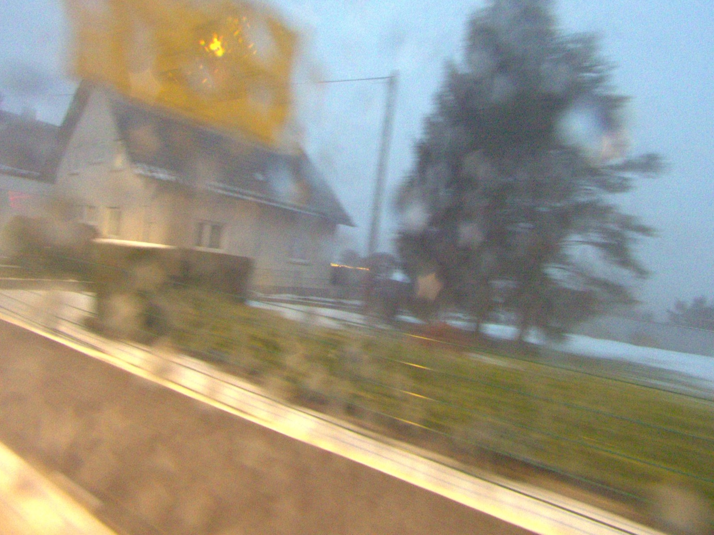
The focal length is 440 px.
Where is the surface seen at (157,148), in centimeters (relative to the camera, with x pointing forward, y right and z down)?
(1773, -790, -456)

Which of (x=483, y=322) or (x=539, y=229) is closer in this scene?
(x=539, y=229)

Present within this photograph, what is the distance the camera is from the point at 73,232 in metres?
14.1

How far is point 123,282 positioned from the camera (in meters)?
6.45

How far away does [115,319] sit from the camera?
666 centimetres

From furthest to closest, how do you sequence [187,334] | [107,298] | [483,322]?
[483,322]
[107,298]
[187,334]

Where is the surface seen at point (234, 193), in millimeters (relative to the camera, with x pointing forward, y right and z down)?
(19150, -5250, -3060)

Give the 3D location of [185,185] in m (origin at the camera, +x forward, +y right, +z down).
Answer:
(5.36, -2.06, -0.94)

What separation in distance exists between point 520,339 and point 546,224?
6572mm

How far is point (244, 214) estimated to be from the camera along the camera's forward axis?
1997cm

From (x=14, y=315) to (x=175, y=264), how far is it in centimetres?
383

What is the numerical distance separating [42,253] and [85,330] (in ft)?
28.7

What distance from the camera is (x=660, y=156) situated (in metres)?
1.34

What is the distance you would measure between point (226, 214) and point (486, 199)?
37.0 ft

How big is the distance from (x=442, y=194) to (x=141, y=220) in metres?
11.3

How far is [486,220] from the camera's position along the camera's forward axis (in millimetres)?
13988

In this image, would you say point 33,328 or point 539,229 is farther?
point 539,229

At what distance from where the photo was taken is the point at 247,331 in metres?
5.33

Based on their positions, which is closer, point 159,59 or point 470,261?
point 159,59

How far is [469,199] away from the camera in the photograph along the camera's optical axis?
15014mm

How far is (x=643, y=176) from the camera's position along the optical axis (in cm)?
146

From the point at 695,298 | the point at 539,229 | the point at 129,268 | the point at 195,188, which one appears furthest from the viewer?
the point at 195,188

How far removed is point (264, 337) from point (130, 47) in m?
4.31
